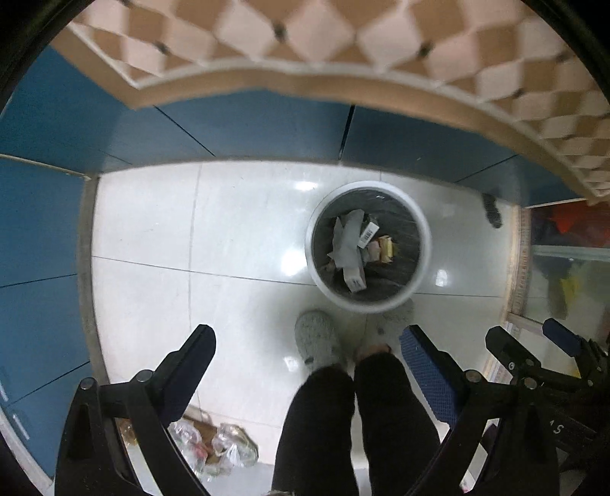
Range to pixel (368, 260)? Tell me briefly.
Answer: 539 millimeters, roughly.
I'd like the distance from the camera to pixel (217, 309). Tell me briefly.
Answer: 699 millimeters.
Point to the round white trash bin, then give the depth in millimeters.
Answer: (423, 263), 413 millimeters
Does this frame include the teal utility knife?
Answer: No.
